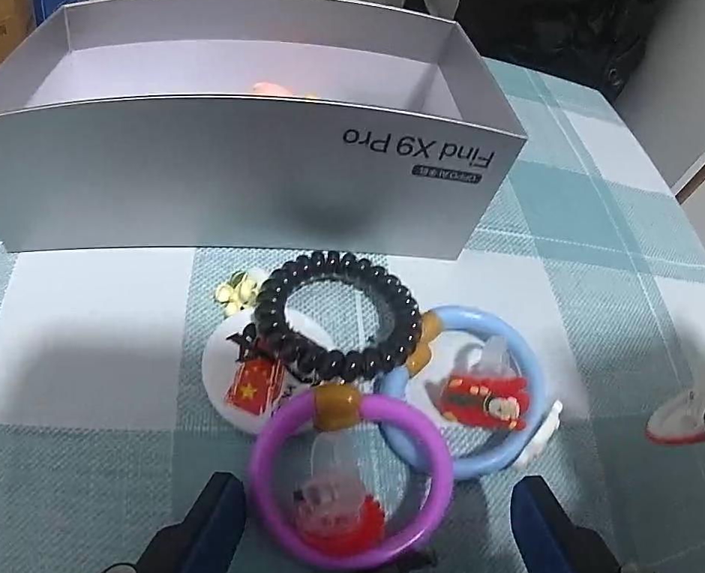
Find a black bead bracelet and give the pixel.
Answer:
(340, 325)

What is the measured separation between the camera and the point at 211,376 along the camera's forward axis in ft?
0.417

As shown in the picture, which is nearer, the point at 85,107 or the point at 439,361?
the point at 85,107

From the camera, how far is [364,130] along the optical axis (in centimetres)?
12.7

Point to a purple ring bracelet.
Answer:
(351,479)

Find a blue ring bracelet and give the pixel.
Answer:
(462, 393)

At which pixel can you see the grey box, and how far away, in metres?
(240, 156), 0.130 metres

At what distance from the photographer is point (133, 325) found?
13.9 cm

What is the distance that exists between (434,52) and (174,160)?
0.135 meters

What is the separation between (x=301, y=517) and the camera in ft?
0.344

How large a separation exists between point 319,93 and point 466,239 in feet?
0.346

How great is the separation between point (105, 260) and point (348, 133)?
0.315 ft

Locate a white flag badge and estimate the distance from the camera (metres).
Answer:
[250,375], 0.129 metres

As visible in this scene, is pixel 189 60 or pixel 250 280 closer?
pixel 250 280

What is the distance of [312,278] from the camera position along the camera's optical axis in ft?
0.508

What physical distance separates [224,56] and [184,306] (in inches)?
4.83

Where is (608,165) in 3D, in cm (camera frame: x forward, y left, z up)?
(25.8, -16.1, 8.4)

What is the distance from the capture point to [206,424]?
0.124 m

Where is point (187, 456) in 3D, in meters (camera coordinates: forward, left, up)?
(0.118, 0.047, -0.046)

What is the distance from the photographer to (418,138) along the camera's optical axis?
0.130 meters

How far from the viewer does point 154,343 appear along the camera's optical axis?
0.136 m

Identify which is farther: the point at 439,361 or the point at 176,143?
the point at 439,361
